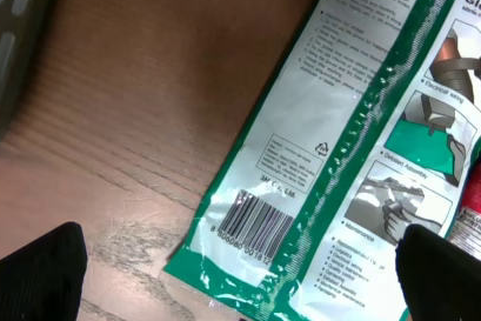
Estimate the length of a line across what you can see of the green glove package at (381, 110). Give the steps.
Physical size ≈ 12.6 cm
Opposite edges: (285, 59), (473, 160)
Size in the image = √((473 − 285)² + (160 − 59)²) = 213 px
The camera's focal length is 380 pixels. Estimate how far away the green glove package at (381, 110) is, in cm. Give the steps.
Depth = focal length × physical size / size in the image = 380 × 12.6 / 213 = 22.5 cm
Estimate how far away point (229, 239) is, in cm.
22.3
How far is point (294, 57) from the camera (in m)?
0.23
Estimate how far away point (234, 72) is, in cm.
23.5
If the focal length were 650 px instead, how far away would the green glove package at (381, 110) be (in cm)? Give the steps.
Depth = focal length × physical size / size in the image = 650 × 12.6 / 213 = 38.5 cm
